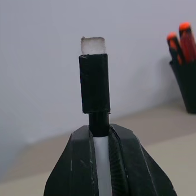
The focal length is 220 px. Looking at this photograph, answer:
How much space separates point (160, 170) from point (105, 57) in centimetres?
4.8

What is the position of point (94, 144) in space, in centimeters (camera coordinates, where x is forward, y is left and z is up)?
(8.4, 0.2, -1.8)

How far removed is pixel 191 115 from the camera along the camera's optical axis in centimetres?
48.8

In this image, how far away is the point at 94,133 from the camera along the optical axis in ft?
0.304

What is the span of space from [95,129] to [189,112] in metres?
0.453

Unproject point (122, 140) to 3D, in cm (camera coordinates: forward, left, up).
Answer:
(7.9, -0.8, -1.5)

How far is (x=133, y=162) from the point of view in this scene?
0.067 m

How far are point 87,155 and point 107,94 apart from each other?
31mm

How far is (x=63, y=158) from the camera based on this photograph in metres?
0.071

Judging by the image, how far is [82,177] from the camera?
62 millimetres

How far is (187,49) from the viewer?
448 millimetres

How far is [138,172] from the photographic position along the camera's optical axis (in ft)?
0.208

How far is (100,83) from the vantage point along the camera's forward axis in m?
0.092

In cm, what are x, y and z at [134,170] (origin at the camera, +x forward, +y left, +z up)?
(6.4, -1.1, -2.1)

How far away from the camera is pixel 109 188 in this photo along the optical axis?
86 millimetres
